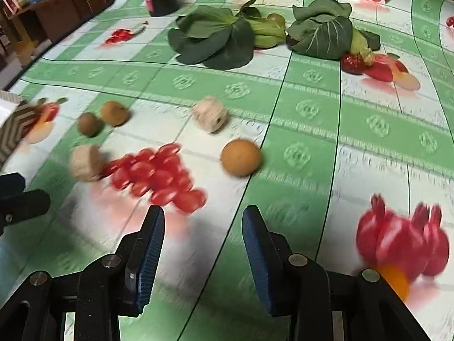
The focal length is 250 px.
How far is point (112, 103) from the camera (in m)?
0.219
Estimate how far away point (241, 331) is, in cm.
11.3
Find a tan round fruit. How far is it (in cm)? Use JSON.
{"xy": [241, 157], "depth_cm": 15.8}
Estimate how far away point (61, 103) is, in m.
0.279
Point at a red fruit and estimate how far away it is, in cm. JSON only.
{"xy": [353, 62], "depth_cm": 21.5}
